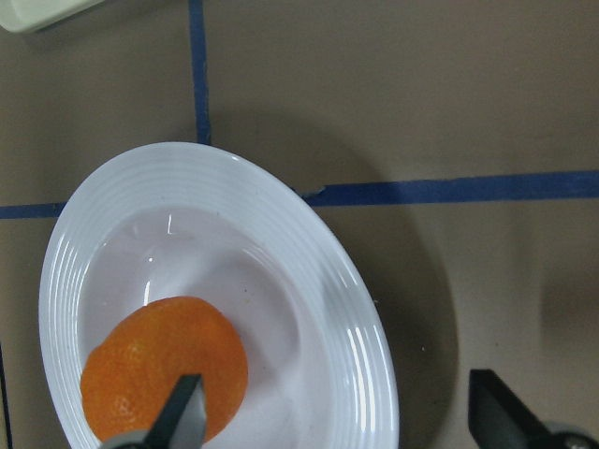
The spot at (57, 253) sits 25 cm from the camera.
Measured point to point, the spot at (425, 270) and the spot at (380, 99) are 7 cm apart.
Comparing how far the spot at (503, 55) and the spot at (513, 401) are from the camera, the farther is the spot at (503, 55).
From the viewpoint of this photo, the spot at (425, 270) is 18 cm away.
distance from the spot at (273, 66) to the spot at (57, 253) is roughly 16 cm
